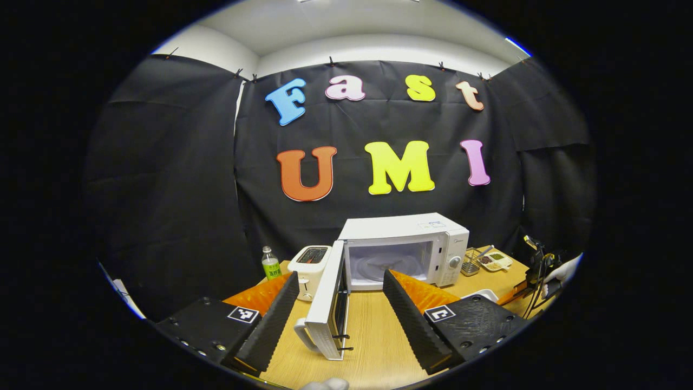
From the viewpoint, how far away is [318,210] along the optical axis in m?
0.850

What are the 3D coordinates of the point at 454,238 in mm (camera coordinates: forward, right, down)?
(430, 326, 139)

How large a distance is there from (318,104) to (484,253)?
1136 millimetres

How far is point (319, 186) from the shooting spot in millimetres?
853

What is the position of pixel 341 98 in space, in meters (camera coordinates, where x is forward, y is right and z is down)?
(0.833, -0.022, -0.633)

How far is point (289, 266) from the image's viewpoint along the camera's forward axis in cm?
48.0

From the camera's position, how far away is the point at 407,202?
848mm

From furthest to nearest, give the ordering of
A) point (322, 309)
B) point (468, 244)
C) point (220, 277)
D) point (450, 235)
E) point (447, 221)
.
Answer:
point (468, 244)
point (220, 277)
point (447, 221)
point (450, 235)
point (322, 309)

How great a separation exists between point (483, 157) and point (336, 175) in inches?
34.67

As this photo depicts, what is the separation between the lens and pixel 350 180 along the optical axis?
85.5 cm

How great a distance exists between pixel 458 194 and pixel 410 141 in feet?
1.359

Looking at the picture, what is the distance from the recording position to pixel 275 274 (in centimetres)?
51.6

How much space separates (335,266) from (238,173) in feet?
2.550

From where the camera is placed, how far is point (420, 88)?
792mm

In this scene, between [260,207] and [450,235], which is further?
[260,207]

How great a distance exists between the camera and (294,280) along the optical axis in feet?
0.415

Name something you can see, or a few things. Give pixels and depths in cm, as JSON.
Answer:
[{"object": "green-labelled bottle", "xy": [271, 265], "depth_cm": 51.1}, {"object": "white toaster", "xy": [309, 262], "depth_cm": 50.3}, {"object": "white microwave", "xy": [411, 233], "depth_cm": 48.0}]
